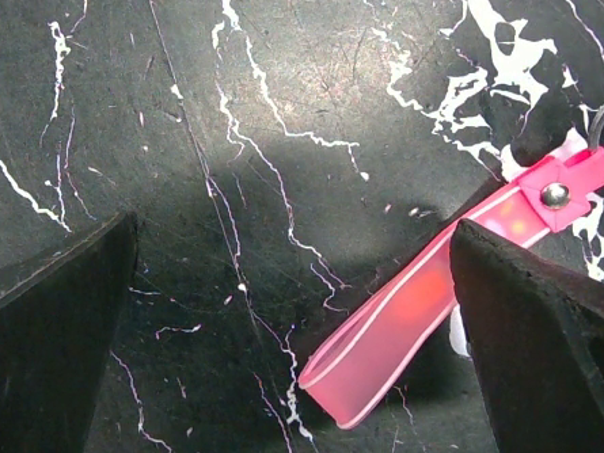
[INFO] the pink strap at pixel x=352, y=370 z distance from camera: 0.14 meters
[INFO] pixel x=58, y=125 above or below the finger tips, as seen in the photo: above
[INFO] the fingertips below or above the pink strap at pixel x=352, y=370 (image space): above
